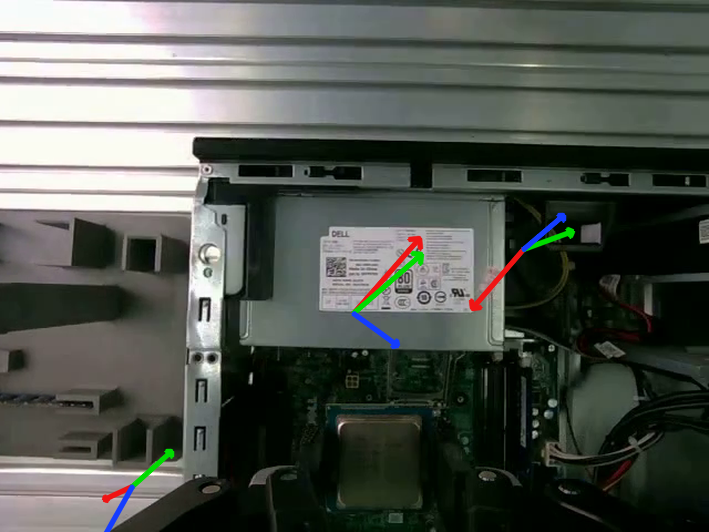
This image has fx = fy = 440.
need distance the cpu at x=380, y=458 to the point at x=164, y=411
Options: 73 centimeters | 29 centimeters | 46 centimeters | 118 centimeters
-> 29 centimeters
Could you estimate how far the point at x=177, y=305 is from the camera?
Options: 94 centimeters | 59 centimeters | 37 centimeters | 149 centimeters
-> 37 centimeters
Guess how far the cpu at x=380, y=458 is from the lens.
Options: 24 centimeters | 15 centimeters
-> 15 centimeters
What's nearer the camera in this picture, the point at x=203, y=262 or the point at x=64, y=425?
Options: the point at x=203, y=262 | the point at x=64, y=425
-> the point at x=203, y=262
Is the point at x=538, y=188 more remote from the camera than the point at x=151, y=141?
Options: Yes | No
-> No
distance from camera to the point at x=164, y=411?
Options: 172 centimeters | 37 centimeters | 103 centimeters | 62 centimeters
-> 37 centimeters
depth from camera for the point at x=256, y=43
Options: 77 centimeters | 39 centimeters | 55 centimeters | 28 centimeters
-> 39 centimeters
